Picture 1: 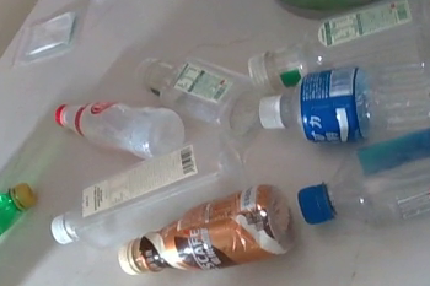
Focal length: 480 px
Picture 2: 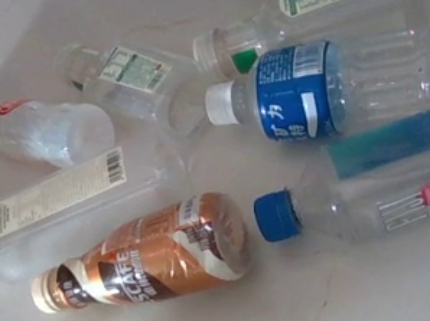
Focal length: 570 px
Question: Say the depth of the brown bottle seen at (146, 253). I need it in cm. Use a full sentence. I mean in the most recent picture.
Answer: From where the picture was taken, the brown bottle seen at (146, 253) is about 35.7 centimetres away.

